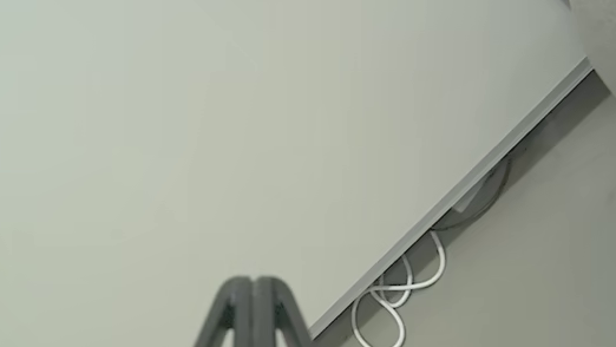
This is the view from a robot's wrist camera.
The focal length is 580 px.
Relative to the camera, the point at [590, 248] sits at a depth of 68 cm.
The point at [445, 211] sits 83 cm from the camera.
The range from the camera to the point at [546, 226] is 75 cm.
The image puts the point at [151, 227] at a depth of 78 cm.
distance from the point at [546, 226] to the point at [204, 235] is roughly 45 cm
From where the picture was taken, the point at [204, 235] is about 80 cm away.
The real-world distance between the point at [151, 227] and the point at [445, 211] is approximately 41 cm.
